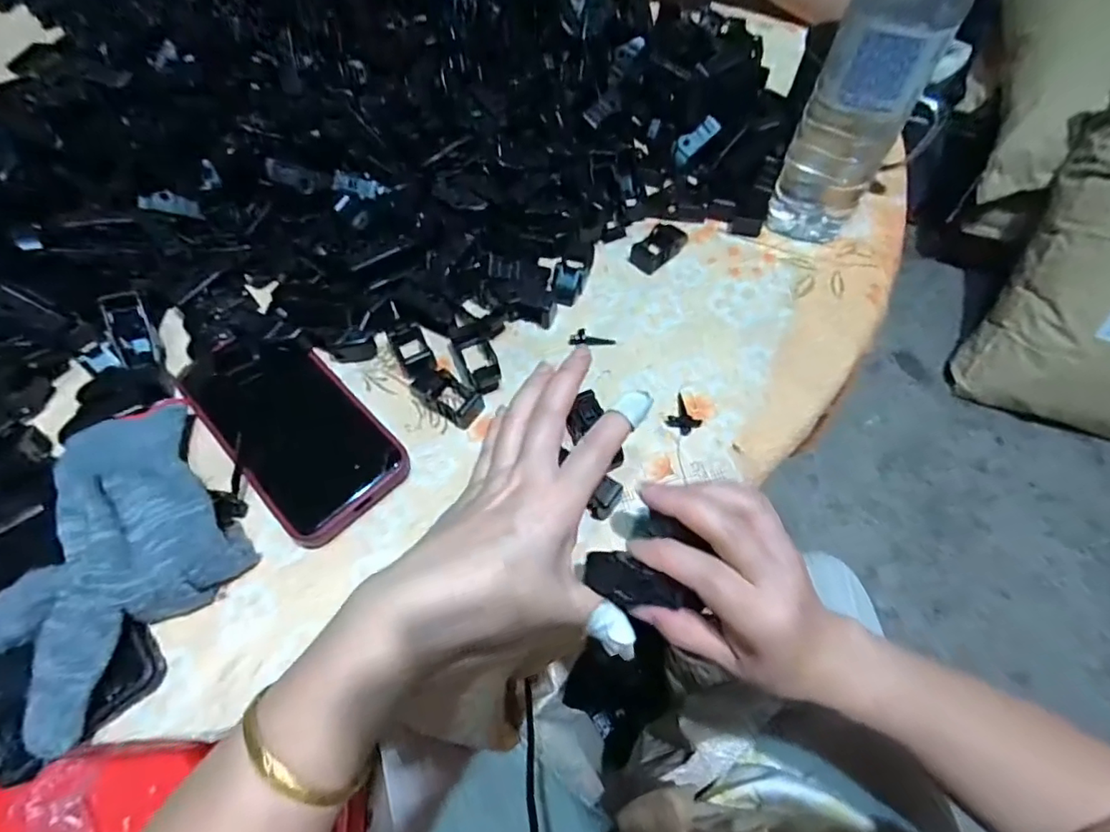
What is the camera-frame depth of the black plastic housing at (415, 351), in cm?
37.2
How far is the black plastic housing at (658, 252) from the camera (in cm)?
41.8
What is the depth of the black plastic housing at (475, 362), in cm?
36.9
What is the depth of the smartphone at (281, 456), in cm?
33.1
